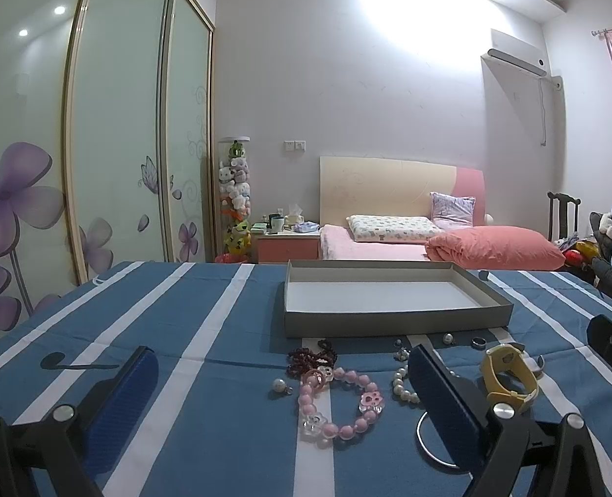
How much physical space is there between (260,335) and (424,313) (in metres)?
0.204

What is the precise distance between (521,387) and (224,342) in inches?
13.56

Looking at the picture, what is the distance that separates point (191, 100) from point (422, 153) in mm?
1862

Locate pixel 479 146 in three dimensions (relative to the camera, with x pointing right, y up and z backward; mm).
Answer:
(1581, 940, -2298)

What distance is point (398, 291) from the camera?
1.618ft

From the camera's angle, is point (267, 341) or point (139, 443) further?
point (267, 341)

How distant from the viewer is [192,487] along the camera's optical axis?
0.472 feet

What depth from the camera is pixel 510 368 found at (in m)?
0.253

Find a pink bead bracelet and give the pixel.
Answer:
(338, 404)

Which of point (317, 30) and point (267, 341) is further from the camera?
point (317, 30)

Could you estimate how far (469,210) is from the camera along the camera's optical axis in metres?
2.264

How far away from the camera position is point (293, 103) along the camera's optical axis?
2.250 m

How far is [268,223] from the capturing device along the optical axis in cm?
236.0

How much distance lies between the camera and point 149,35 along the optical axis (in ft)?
3.781

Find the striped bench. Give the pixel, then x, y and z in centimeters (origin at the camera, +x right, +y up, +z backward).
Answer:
(198, 436), at (-8.3, -14.8, -19.3)

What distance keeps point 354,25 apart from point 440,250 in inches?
79.77

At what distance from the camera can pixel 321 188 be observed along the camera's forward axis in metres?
2.349

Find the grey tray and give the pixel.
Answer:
[394, 309]

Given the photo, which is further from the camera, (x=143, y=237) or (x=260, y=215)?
(x=260, y=215)

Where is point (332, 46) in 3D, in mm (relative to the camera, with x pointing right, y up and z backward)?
(249, 1703, -2122)
